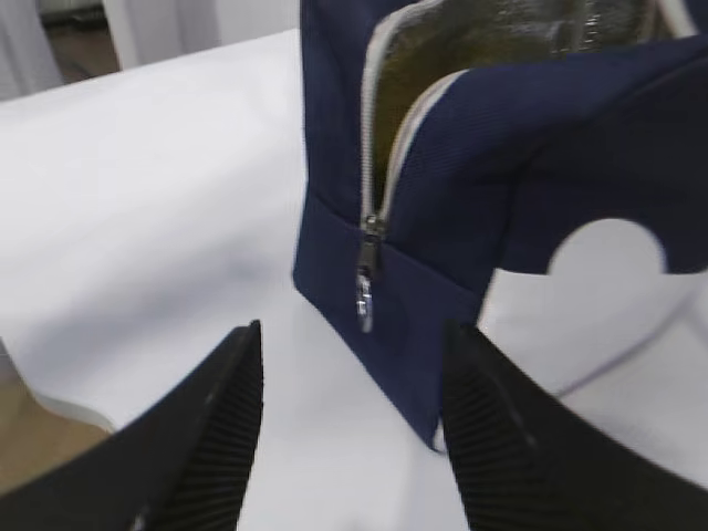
What distance is the bag seen at <488, 137> from the camera at?
A. 17.0cm B. 36.8cm C. 173.0cm D. 79.8cm

A

Distance and direction, both horizontal and vertical, from the gripper's aim to the bag seen at <488, 137>?
A. 4.4cm right, 3.3cm down B. 4.4cm left, 3.3cm up C. 4.4cm left, 3.3cm down D. 4.4cm right, 3.3cm up

D

